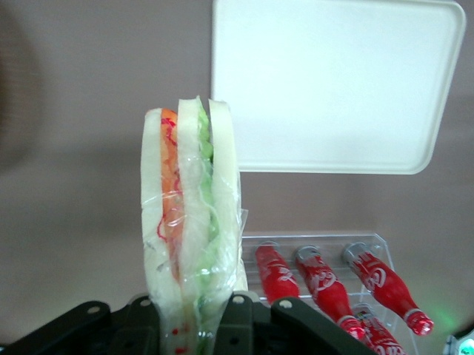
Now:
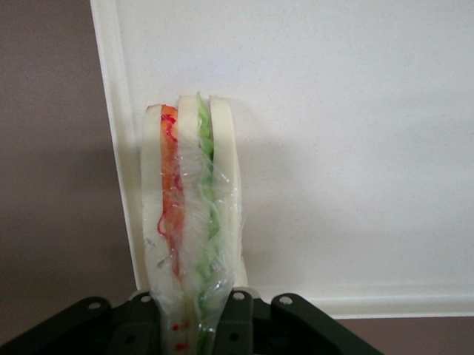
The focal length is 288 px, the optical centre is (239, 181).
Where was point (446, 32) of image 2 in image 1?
[350, 55]
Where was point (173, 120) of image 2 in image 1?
moved
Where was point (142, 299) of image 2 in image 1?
on the gripper
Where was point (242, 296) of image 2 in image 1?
on the gripper
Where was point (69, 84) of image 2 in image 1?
[194, 55]
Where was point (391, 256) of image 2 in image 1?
[324, 148]
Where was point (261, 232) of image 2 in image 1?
[271, 133]
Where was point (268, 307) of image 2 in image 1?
on the gripper
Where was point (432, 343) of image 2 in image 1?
[338, 190]
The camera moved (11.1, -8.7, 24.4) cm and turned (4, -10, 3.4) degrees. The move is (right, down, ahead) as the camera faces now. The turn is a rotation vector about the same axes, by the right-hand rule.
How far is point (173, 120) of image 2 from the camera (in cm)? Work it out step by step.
Match in image 1: it moved, so can't triangulate
Estimated depth ≈ 14.3 cm
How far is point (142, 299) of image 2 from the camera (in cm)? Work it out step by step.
Match in image 1: it moves with the camera, so can't triangulate
Estimated depth ≈ 11.9 cm
